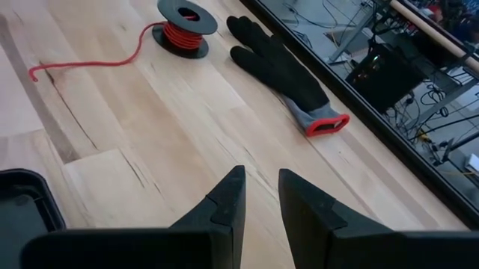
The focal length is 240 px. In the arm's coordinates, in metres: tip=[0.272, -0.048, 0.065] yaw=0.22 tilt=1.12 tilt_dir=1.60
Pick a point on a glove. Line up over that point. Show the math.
Glove: at (281, 67)
Going straight down, the gripper lands at: (211, 236)
Gap right in the image: about 0.070 m
Gap up in the image: about 0.221 m
Image right, in the arm's axes = (cos(yaw), sin(yaw)) = (cos(0.22), sin(0.22)) = (0.976, 0.218)
Image up, in the arm's axes = (-sin(yaw), cos(yaw)) = (-0.218, 0.976)
Move = gap right * image right + gap up * image up = 0.070 * (0.976, 0.218) + 0.221 * (-0.218, 0.976) = (0.020, 0.231) m
Target = tip + move = (0.272, -0.048) + (0.020, 0.231) = (0.292, 0.183) m
Length of the move = sqrt(0.020^2 + 0.231^2) = 0.232 m
Already lined up (within 0.02 m)? 0.232 >= 0.02, so no
